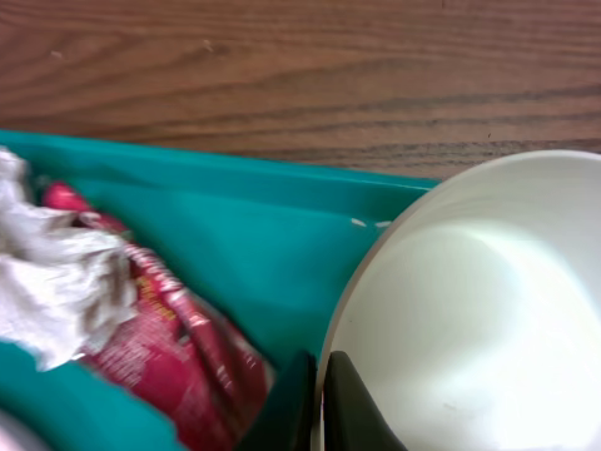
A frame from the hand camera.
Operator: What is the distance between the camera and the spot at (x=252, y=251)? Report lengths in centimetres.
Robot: Around 17.5 centimetres
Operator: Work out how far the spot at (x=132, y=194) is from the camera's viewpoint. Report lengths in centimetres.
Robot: Around 18.9 centimetres
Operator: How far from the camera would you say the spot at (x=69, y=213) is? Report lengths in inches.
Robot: Around 6.2 inches
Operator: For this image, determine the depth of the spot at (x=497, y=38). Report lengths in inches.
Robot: Around 6.7 inches
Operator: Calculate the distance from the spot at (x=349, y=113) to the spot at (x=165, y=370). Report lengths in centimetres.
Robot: Around 12.8 centimetres
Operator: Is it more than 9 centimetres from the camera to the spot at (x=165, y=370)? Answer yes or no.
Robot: Yes
